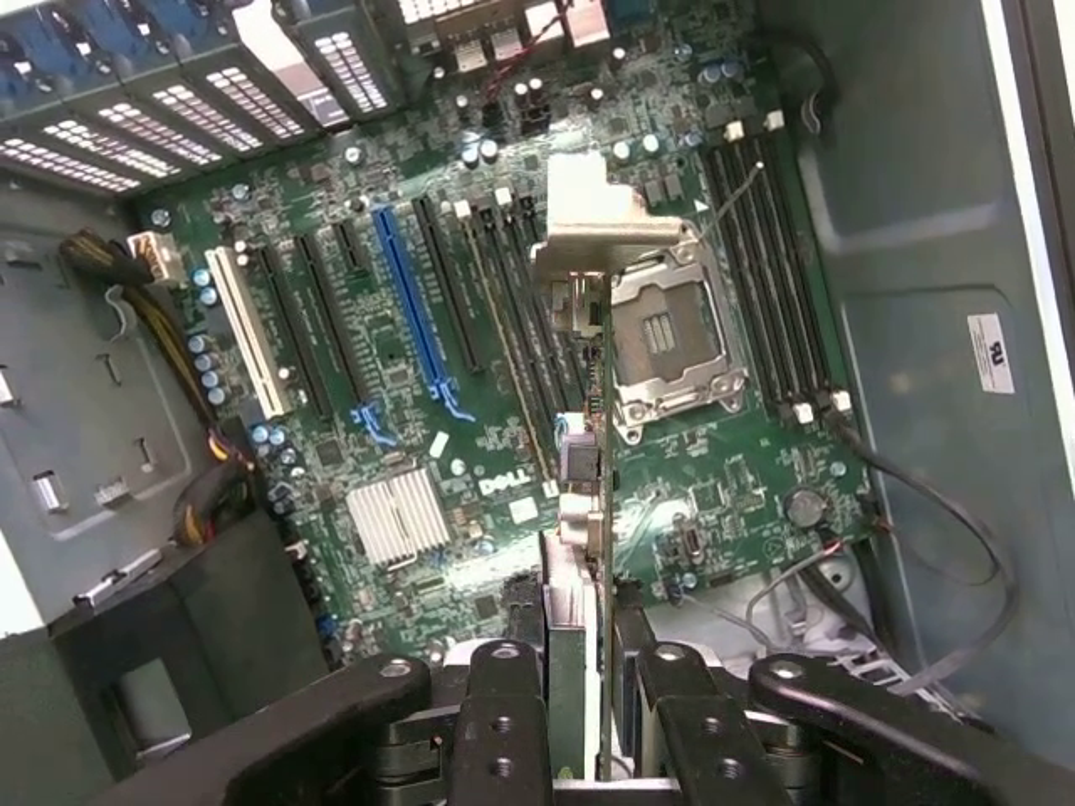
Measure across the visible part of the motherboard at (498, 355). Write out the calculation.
Real span ≈ 30.4 cm
Edge pixels: (249, 437), (815, 253)
Apparent span = √((815 − 249)² + (437 − 253)²) = 595 px
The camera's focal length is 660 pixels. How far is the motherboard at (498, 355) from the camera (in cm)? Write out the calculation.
Depth = focal length × real span / apparent span = 660 × 30.4 / 595 = 33.7 cm
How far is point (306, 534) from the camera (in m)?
0.349
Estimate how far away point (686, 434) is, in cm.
35.1
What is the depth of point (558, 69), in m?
0.319
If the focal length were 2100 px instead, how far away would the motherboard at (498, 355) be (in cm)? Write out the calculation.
Depth = focal length × real span / apparent span = 2100 × 30.4 / 595 = 107.3 cm
